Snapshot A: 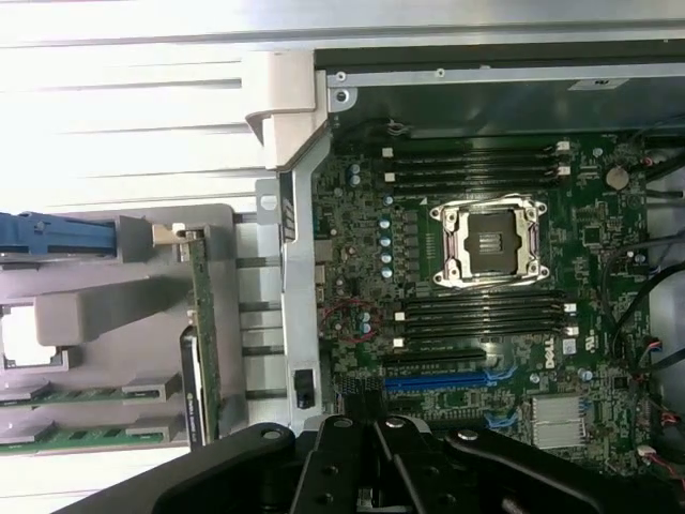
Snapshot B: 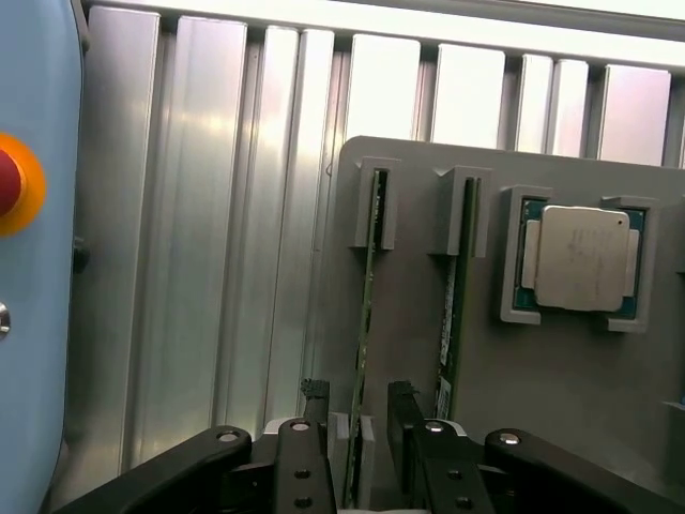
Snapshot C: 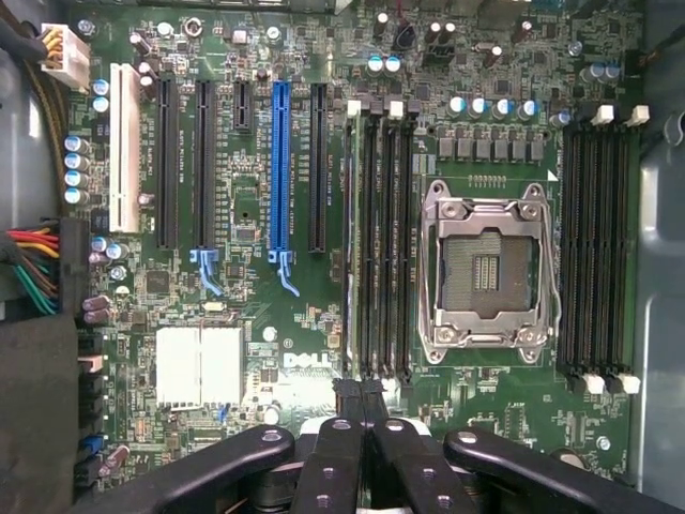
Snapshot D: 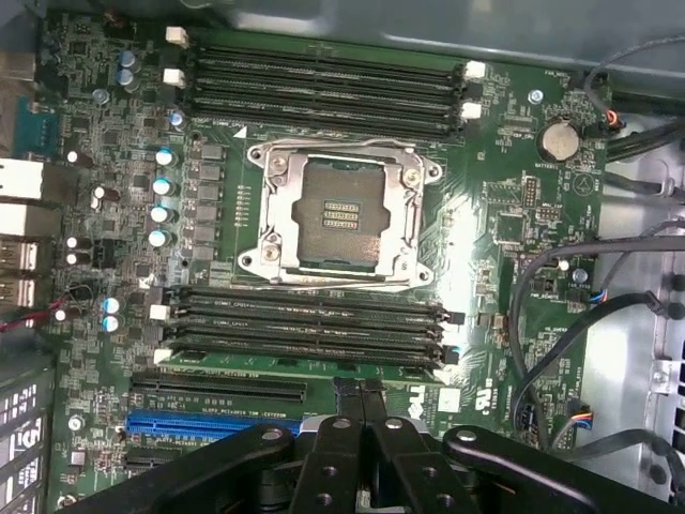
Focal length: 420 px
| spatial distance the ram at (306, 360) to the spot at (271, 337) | 2.2 centimeters |
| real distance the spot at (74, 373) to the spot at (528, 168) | 26.8 centimeters |
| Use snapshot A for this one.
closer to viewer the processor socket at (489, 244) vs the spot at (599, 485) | the spot at (599, 485) |
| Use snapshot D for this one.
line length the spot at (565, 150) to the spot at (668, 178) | 8.0 centimeters |
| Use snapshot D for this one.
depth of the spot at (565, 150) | 22.5 centimeters |
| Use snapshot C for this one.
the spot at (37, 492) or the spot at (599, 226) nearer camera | the spot at (37, 492) |
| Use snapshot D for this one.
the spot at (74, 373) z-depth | 22.1 centimeters |
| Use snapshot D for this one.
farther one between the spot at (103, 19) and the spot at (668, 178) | the spot at (668, 178) |
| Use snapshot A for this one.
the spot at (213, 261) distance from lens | 36.9 centimeters |
